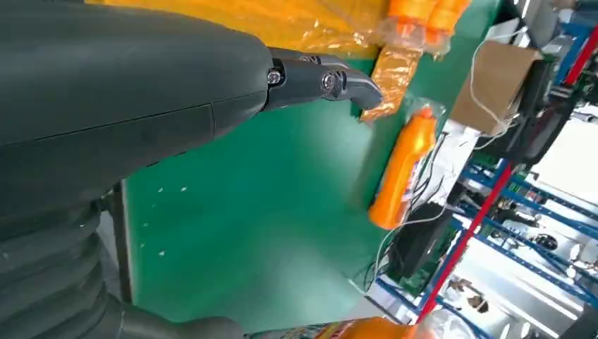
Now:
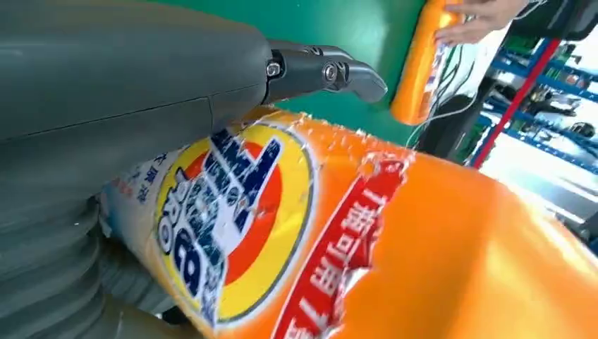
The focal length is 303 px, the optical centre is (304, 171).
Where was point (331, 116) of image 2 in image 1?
[313, 219]
